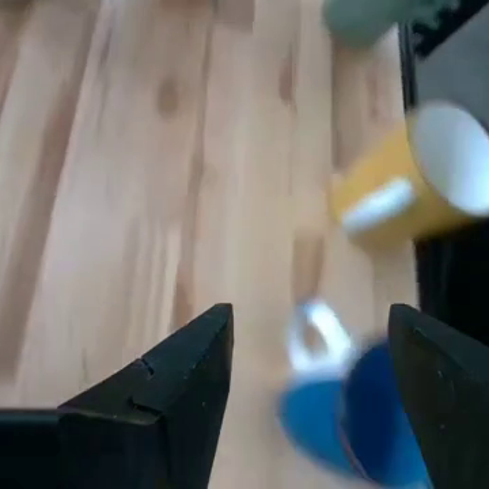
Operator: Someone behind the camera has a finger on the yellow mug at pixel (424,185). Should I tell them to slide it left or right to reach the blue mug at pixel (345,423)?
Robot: Left.
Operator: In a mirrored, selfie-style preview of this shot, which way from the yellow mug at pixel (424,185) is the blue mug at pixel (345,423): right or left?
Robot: Right.
